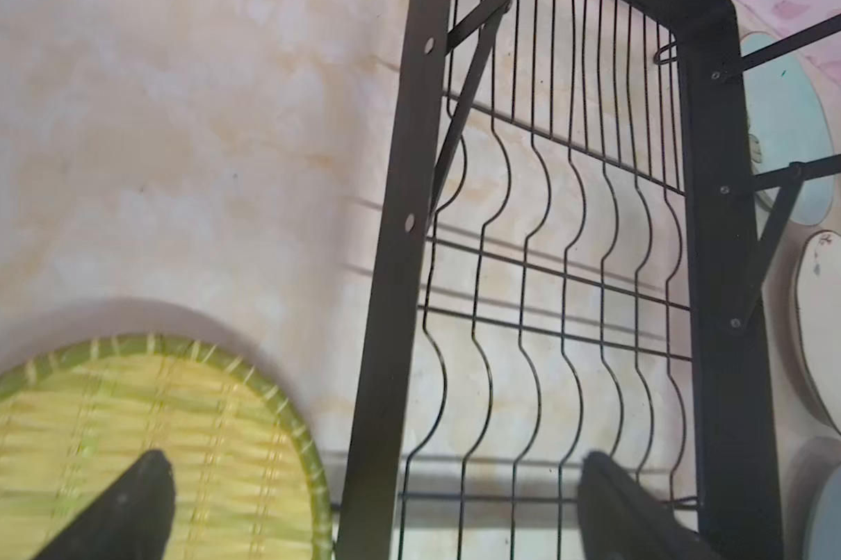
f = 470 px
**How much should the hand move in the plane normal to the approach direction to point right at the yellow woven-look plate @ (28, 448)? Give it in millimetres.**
135 millimetres to the left / 75 millimetres down

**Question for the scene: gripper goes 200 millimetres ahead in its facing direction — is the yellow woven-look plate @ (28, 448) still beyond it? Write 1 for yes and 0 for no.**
0

